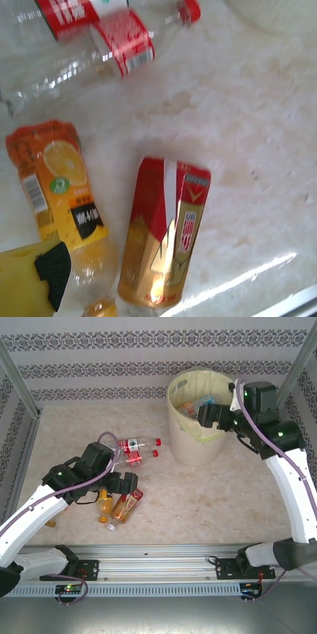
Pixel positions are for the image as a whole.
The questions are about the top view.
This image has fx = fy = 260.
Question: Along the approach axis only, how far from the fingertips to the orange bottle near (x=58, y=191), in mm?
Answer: Roughly 127 mm ahead of the tips.

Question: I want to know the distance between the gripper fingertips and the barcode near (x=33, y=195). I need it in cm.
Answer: 20.2 cm in a straight line.

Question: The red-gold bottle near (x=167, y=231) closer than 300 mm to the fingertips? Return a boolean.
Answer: True

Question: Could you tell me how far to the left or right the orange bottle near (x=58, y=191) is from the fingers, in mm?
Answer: Probably 125 mm to the left.

